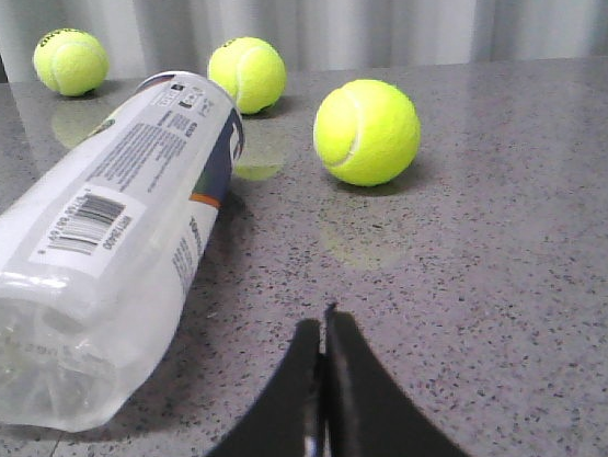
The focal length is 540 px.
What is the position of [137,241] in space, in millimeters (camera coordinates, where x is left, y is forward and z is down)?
(57, 188, 4)

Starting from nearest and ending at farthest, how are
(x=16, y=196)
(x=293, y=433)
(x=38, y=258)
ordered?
(x=293, y=433) < (x=38, y=258) < (x=16, y=196)

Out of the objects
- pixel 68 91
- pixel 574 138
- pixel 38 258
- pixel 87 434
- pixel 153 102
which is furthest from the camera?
pixel 68 91

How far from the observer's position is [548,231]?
0.958ft

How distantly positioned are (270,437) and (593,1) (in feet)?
2.217

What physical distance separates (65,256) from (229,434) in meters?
0.115

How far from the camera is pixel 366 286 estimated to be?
0.840 feet

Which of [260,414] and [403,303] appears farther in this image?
[403,303]

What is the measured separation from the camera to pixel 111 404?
0.180 m

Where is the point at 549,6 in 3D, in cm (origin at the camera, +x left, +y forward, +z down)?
(-27.8, 60.1, -25.2)

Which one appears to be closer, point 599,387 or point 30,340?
point 30,340

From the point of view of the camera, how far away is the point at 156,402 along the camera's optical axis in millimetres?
203

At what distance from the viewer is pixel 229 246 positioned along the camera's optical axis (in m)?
0.293

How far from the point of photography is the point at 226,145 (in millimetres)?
302

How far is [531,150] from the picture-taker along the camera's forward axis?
39.1cm

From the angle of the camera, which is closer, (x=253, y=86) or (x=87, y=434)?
(x=87, y=434)

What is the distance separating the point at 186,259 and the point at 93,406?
0.060 metres

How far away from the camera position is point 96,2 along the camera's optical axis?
598 mm

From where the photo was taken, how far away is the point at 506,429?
18.4 cm

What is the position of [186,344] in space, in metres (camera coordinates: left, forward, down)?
(0.049, 0.228, 0.048)

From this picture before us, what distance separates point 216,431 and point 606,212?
0.249 meters

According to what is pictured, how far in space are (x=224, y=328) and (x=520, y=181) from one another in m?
0.220

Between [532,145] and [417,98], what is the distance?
14.5 cm
